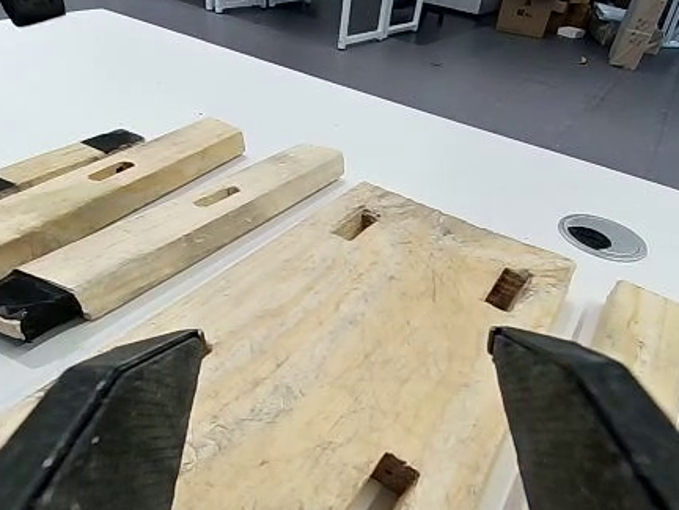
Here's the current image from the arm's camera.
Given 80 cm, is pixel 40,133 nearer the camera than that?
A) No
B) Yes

B) Yes

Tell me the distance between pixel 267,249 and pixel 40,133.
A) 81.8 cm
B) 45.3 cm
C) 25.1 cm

C) 25.1 cm

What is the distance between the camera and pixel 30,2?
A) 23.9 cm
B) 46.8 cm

A) 23.9 cm

